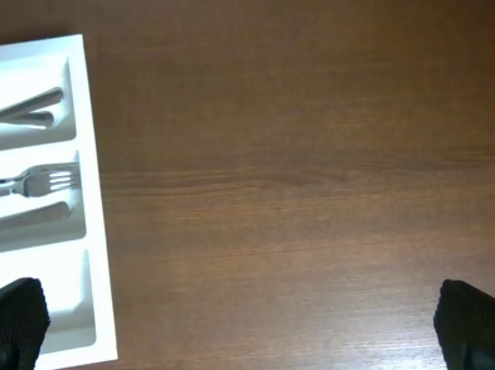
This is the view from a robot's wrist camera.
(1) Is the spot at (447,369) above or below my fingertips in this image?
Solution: In the image, the spot at (447,369) is below the fingertips.
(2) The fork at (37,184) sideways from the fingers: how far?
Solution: For the fork at (37,184): 22.4 centimetres to the left.
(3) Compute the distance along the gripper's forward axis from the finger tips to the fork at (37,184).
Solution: 32.2 centimetres in the pointing direction.
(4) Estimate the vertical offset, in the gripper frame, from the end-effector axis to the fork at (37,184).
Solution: The up/down offset of the fork at (37,184) from the tool axis, in the gripper frame, is 15.1 centimetres down.
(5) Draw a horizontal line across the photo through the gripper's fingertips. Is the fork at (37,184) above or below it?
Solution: The fork at (37,184) appears above the gripper's fingertips in the photo.
